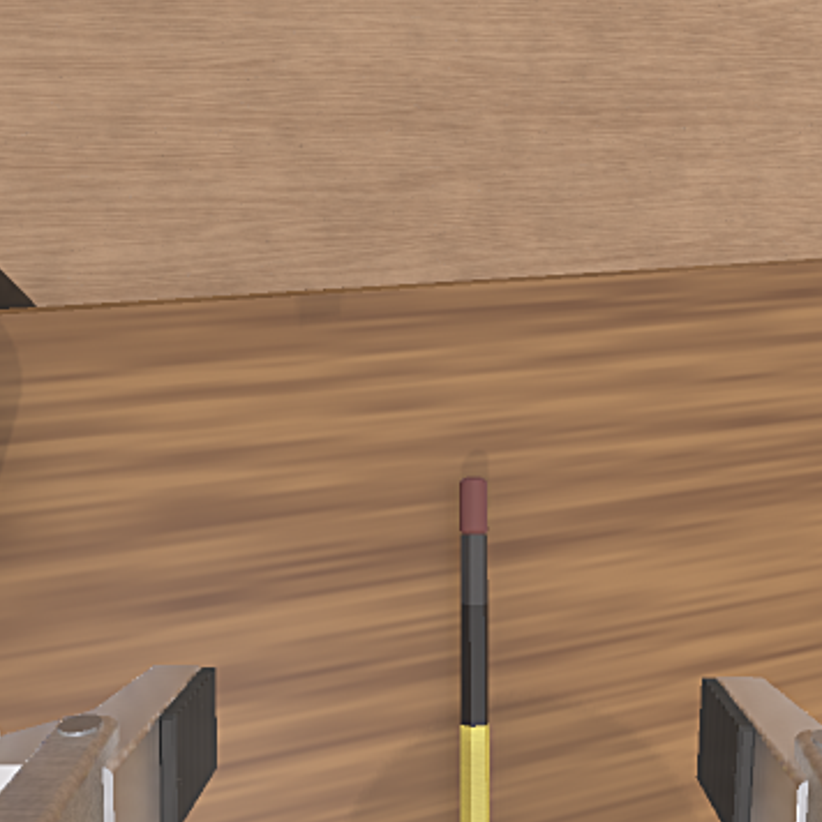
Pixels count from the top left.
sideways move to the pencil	3 mm to the right
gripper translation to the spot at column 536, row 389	21 mm to the right / 46 mm up / 103 mm forward
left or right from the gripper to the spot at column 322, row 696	left
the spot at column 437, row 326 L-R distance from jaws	7 mm to the left
